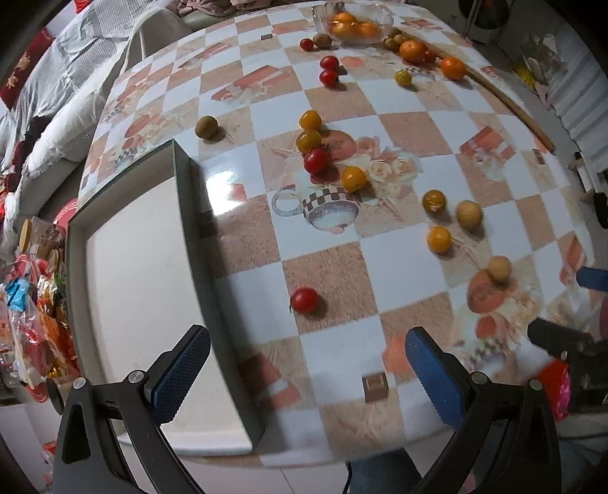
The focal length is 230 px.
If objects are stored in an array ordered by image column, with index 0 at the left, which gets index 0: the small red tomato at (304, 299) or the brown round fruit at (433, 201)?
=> the small red tomato
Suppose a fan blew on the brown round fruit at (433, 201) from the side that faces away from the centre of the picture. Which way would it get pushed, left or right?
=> left
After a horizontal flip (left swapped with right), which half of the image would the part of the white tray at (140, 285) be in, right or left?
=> right
